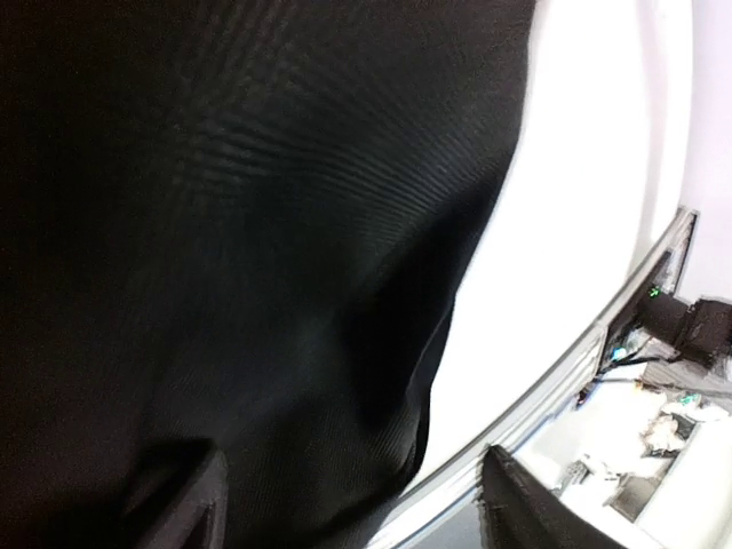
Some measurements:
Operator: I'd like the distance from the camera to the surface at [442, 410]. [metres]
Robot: 0.239 metres.
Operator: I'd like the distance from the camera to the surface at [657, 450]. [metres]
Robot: 1.945 metres.
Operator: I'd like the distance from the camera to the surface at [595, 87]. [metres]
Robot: 0.195 metres.
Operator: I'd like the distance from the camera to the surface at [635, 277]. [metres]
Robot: 0.378 metres.
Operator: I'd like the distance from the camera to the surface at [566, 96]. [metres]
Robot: 0.182 metres.
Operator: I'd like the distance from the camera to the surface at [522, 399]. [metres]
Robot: 0.313 metres.
